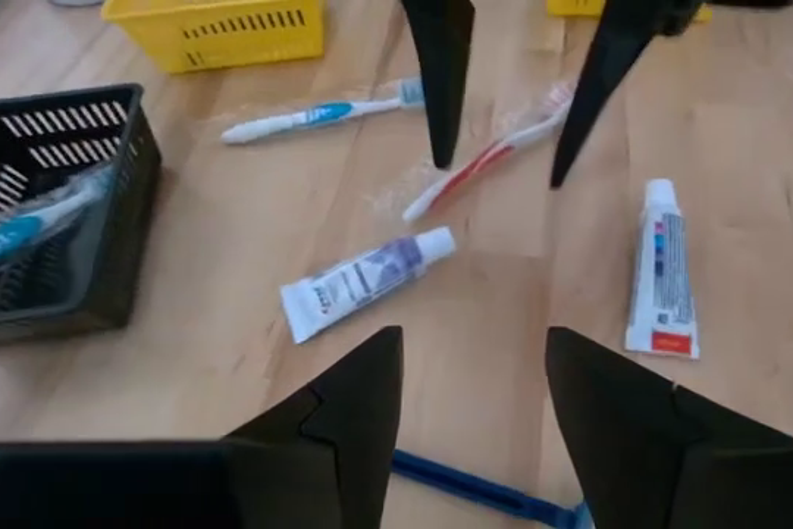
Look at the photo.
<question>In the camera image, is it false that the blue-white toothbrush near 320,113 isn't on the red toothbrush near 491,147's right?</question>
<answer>No</answer>
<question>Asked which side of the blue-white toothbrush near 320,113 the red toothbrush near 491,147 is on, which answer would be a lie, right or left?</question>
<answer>Left</answer>
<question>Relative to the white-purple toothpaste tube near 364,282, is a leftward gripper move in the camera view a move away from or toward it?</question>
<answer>Toward</answer>
